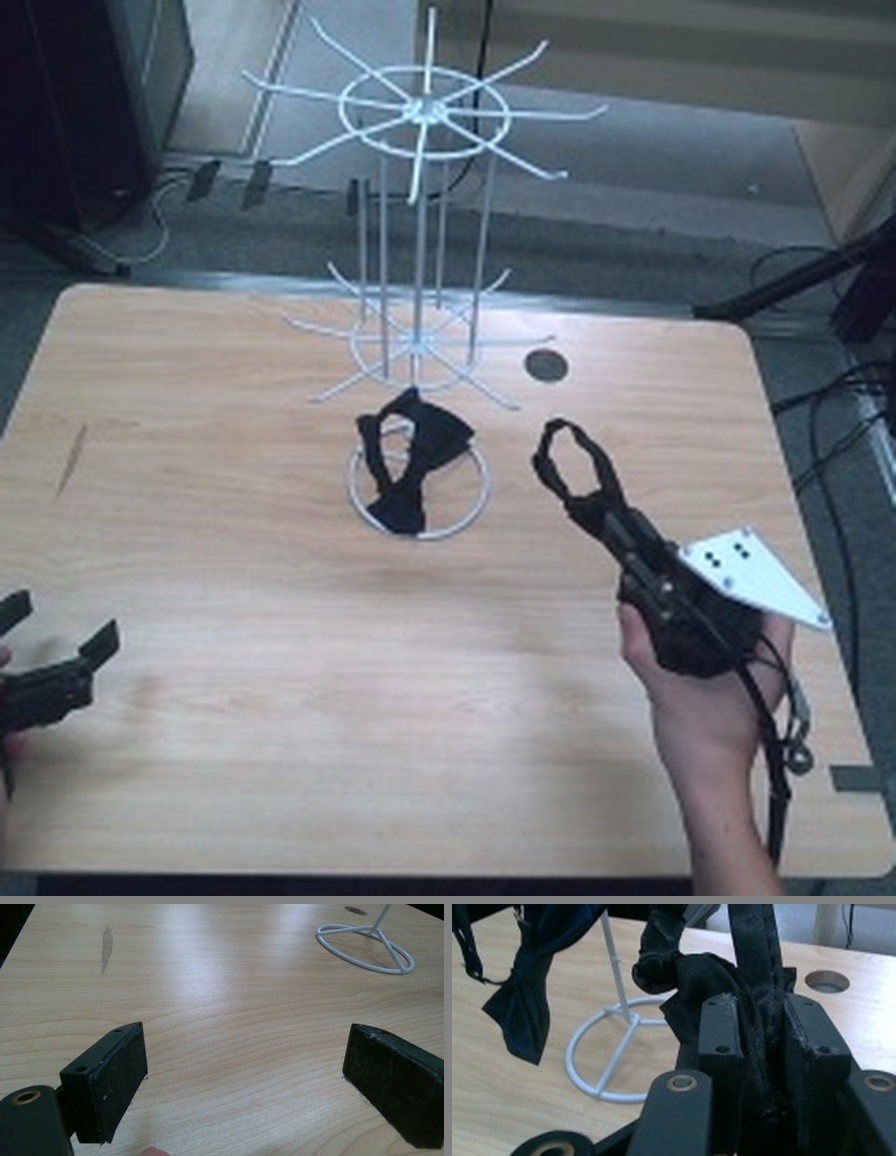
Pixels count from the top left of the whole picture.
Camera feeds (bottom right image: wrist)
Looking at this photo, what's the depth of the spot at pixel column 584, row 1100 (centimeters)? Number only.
30.5
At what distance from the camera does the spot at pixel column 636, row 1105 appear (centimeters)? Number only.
29.4
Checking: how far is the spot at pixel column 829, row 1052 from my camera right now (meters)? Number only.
0.072
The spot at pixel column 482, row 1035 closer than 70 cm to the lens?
yes
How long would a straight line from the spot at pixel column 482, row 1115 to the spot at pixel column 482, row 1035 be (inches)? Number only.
4.3
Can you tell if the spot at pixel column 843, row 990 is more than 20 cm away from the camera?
yes
